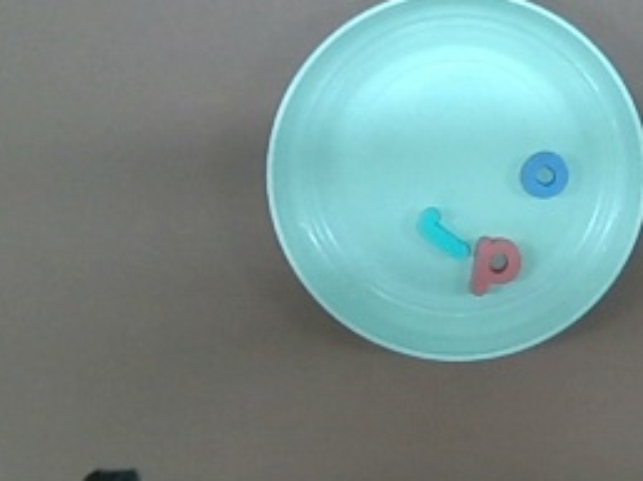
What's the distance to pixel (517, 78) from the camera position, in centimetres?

approx. 50.2 centimetres

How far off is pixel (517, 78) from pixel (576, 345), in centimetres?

approx. 15.6 centimetres

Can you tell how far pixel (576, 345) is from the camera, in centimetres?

approx. 54.0 centimetres

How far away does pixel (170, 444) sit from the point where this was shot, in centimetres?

approx. 58.6 centimetres

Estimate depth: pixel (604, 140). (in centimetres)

approx. 49.8 centimetres

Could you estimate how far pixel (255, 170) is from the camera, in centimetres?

approx. 53.8 centimetres

